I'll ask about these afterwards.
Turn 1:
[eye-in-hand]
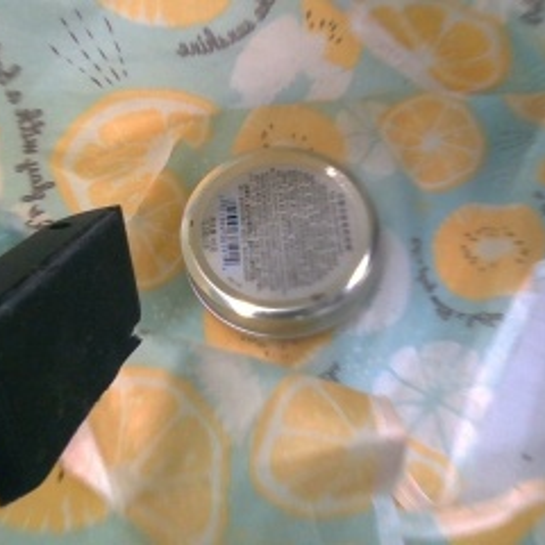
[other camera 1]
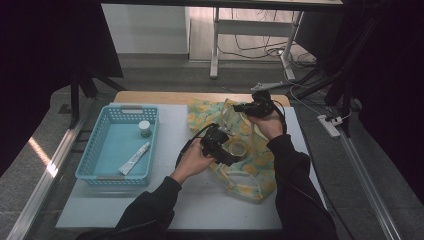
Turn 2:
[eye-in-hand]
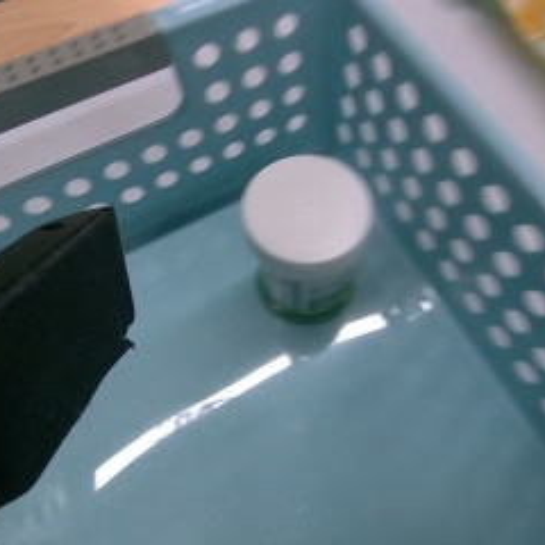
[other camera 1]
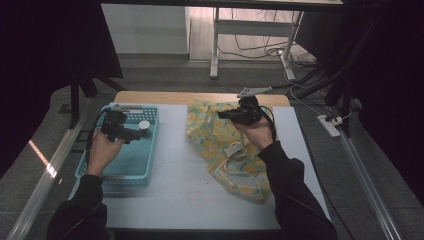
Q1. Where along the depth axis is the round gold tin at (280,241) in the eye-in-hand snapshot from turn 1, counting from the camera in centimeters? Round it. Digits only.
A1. 17

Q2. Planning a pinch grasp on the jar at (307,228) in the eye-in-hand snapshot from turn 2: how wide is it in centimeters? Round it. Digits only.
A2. 4

